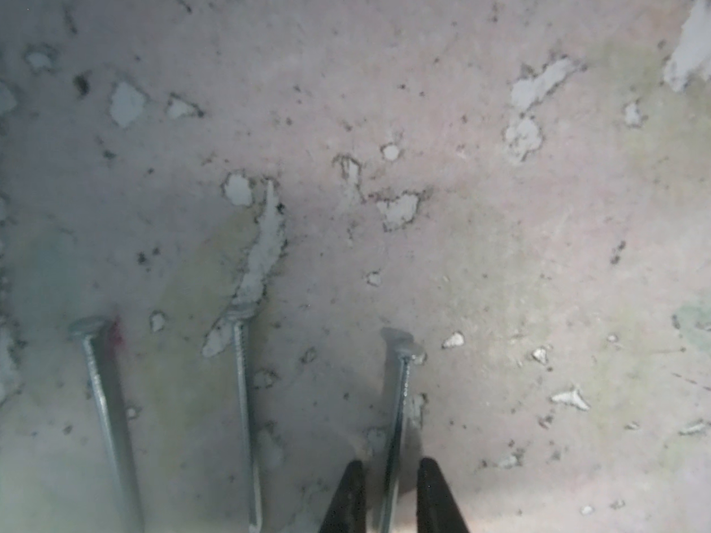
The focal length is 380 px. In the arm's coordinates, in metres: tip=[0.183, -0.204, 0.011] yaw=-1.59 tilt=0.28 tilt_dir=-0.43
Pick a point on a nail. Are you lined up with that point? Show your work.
Nail: pixel (400, 392)
Going straight down, the gripper lands at: (389, 463)
Offset right in the picture ≈ 0.003 m
Offset up in the picture ≈ 0.018 m
Picture right, in the arm's axes = (cos(yaw), sin(yaw)) = (cos(-1.59), sin(-1.59)) = (-0.019, -1.000)
Picture up, in the arm's axes = (-sin(yaw), cos(yaw)) = (1.000, -0.019)
Move = offset right × picture right + offset up × picture up = 0.003 × (-0.019, -1.000) + 0.018 × (1.000, -0.019) = (0.018, -0.003) m
New position = tip + move = (0.183, -0.204) + (0.018, -0.003) = (0.201, -0.207) m
Length of the move = √(0.018² + (-0.003)²) = 0.018 m
Lined up (within 0.02 m)? 0.018 < 0.02, so yes
